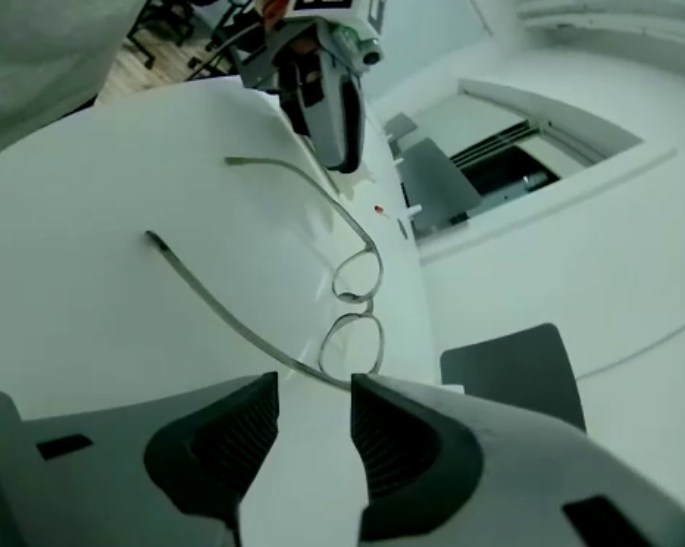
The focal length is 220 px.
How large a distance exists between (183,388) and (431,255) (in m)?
0.81

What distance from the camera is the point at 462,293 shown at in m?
0.65

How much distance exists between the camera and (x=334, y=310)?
0.21 meters

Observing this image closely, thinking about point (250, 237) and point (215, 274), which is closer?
point (215, 274)

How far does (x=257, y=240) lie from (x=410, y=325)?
1.126 ft

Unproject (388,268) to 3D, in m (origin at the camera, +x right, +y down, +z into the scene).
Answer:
(0.085, -0.009, 0.408)

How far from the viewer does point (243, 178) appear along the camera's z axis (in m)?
0.16

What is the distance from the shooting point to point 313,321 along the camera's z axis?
18.4 cm

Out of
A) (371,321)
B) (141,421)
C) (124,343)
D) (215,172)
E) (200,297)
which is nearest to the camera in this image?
(141,421)

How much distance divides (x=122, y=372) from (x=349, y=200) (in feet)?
1.15

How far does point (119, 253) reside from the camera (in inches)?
2.89

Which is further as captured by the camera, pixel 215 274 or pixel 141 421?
pixel 215 274

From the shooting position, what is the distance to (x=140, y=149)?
0.09 m

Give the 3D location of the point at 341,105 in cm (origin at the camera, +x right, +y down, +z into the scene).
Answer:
(0.4, -15.3, 17.4)

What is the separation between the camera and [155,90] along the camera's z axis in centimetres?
10.2

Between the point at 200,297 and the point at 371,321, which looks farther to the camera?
the point at 371,321

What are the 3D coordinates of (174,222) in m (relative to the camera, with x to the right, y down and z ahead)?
(-0.095, -0.029, 0.103)

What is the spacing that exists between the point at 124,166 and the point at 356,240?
28.0 cm

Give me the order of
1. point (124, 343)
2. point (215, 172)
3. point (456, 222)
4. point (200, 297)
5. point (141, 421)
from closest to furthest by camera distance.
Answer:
point (141, 421) < point (124, 343) < point (200, 297) < point (215, 172) < point (456, 222)

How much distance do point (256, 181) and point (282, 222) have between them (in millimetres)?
44

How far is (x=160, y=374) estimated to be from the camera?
0.08 m

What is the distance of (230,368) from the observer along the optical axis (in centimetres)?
10.9

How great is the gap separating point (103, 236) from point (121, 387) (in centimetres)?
7.0
